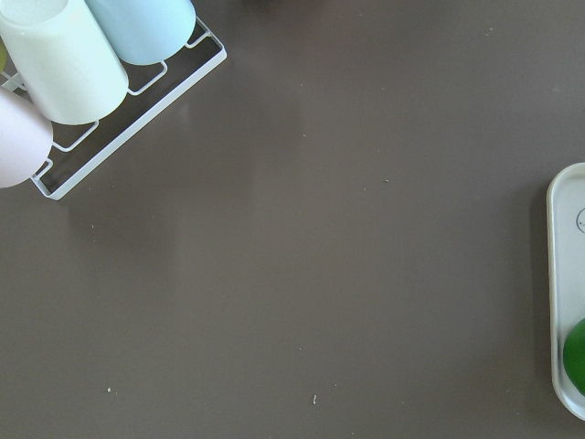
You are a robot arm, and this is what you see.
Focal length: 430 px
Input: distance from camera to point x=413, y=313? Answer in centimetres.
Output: It's 37.9 centimetres away.
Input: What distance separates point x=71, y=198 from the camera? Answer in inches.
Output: About 16.5 inches from the camera.
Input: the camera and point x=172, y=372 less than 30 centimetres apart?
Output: No
